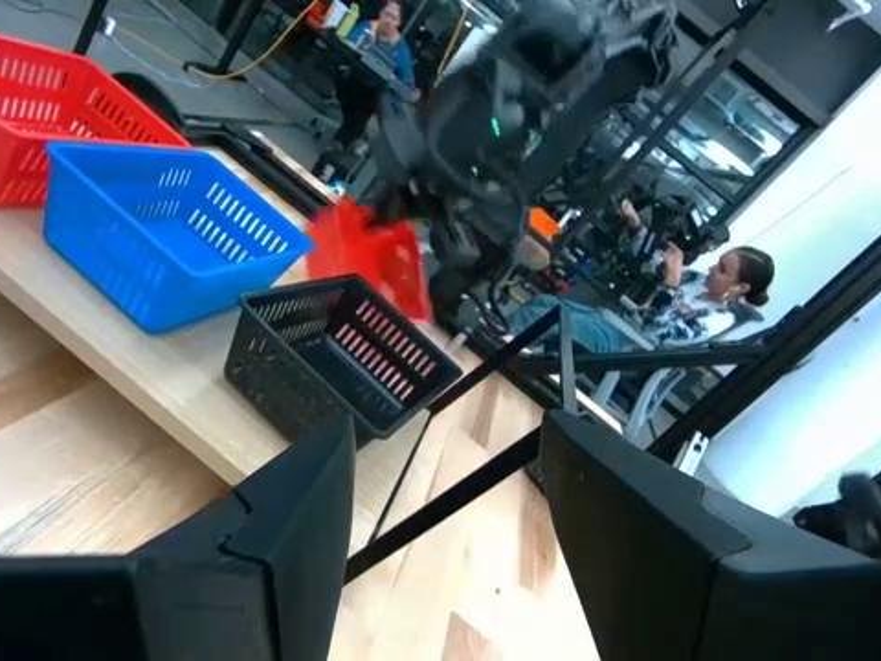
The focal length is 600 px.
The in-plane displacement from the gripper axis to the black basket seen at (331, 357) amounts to 6 centimeters to the left and 12 centimeters down.
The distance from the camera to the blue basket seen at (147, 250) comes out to 31 centimeters.
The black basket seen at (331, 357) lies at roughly 46 centimeters from the camera.
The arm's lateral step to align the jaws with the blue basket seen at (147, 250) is 14 centimeters to the left.
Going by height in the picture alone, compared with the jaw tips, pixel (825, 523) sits lower.
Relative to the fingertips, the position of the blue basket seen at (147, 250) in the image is higher.
